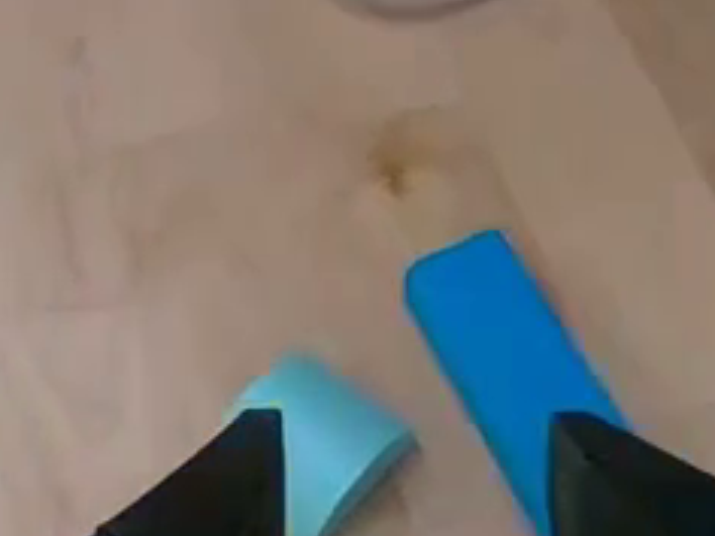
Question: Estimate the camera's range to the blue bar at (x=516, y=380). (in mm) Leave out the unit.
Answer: 201

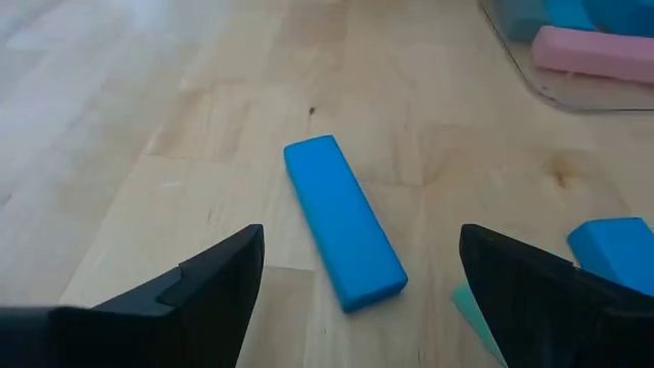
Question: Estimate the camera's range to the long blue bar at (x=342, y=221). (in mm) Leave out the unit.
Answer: 129

